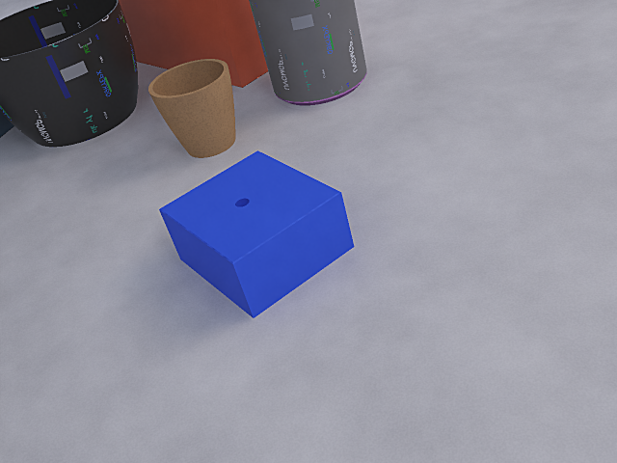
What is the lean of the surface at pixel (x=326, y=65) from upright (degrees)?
0°.
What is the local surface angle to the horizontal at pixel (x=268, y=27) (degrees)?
90°.
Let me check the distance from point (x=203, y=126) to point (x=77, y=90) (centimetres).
10.7 cm.
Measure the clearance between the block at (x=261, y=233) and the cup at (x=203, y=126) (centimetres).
6.6 cm.
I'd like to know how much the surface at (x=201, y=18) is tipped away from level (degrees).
90°.
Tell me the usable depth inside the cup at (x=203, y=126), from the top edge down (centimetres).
4.5 cm.
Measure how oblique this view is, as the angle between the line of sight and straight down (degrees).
54°.
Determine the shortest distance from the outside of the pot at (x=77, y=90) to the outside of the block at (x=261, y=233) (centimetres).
16.8 cm.
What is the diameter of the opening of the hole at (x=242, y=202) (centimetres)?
0.7 cm.
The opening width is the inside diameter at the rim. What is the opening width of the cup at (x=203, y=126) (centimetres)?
4.5 cm.
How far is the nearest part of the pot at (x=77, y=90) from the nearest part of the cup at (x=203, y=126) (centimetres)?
5.7 cm.
